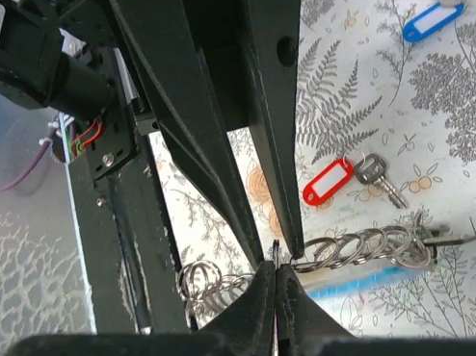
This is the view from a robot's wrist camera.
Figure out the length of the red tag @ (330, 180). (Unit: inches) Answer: 1.9 inches
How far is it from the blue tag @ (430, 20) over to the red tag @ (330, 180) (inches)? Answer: 5.8 inches
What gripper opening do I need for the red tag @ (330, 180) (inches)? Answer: 0.9 inches
